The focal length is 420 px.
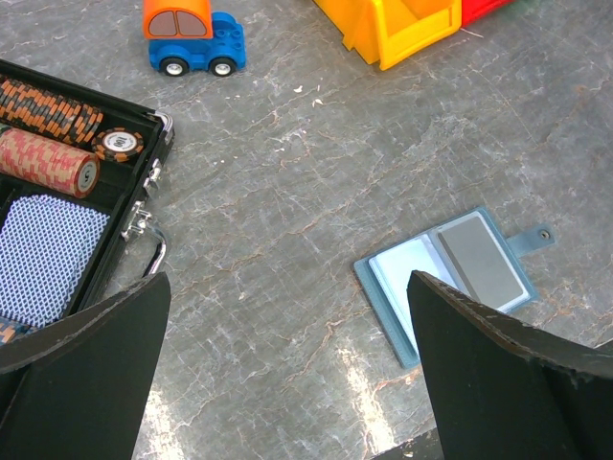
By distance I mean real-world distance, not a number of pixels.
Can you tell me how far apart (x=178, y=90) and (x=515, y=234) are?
372mm

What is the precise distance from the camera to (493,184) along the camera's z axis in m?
0.444

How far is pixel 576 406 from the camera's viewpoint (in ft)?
0.208

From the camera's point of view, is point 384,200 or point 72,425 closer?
point 72,425

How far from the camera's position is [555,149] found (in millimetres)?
475

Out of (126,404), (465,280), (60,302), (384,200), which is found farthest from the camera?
(384,200)

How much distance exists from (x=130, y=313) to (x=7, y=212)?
0.290 metres

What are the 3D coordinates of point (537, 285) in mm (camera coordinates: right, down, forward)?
(227, 54, 413)

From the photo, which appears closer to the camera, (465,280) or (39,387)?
(39,387)

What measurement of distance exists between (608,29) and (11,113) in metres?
0.708

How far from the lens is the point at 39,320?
0.965ft

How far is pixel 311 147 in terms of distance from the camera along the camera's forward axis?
1.377 feet

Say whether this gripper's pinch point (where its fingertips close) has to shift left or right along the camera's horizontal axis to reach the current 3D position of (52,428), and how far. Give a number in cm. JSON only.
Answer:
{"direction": "left", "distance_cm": 4.1}

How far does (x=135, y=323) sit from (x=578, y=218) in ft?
1.562

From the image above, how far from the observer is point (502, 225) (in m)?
0.429

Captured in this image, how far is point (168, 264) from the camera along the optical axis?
1.166 feet

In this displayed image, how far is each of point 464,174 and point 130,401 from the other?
40.7 cm

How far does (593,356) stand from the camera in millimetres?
78

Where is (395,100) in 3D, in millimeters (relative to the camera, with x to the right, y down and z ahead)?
(97, -143, 458)

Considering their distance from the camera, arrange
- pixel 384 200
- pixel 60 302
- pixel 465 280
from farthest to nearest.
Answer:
pixel 384 200 > pixel 465 280 > pixel 60 302

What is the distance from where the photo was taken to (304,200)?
0.398 metres

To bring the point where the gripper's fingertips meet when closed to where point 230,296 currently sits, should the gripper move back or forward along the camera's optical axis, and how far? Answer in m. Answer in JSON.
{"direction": "forward", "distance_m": 0.207}

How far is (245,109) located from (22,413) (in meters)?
0.386

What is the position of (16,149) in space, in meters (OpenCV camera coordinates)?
(-0.228, -0.063, 0.317)

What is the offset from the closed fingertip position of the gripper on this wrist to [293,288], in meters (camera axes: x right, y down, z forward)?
(-0.005, 0.033, 0.219)

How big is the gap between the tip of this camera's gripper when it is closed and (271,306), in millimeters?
217

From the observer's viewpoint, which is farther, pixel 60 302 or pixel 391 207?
pixel 391 207
